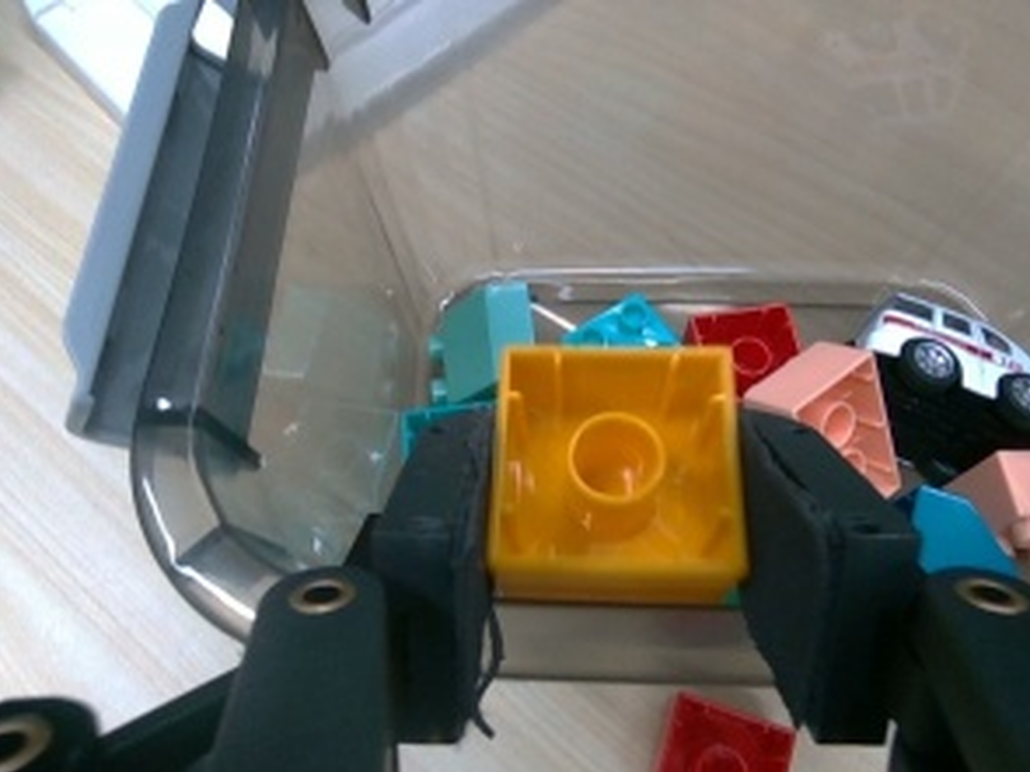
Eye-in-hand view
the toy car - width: 1.7 inches.
